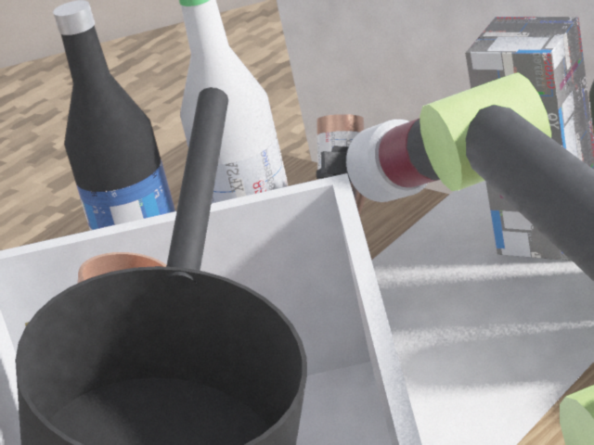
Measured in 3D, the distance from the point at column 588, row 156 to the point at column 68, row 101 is 2.30 meters.
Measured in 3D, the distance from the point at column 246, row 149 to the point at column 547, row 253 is 0.28 meters.
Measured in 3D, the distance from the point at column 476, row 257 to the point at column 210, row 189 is 0.42 meters.
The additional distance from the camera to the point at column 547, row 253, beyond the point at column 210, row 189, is 0.32 meters.
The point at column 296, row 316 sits 1.24 meters from the camera.
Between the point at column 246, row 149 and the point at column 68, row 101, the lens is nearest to the point at column 246, row 149.
